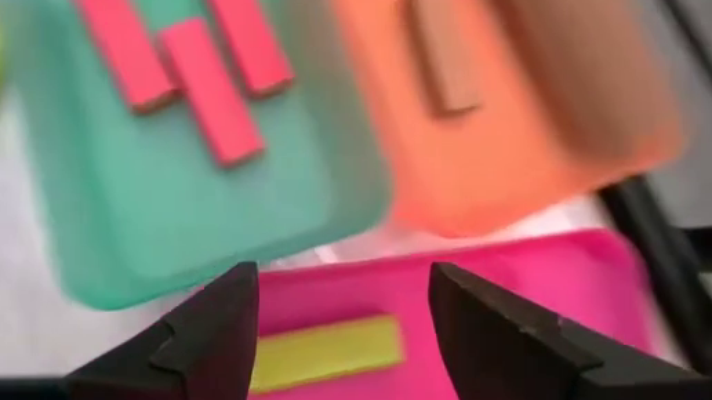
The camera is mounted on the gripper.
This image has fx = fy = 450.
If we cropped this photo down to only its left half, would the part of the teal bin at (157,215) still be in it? yes
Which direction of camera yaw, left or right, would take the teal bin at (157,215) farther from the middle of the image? right
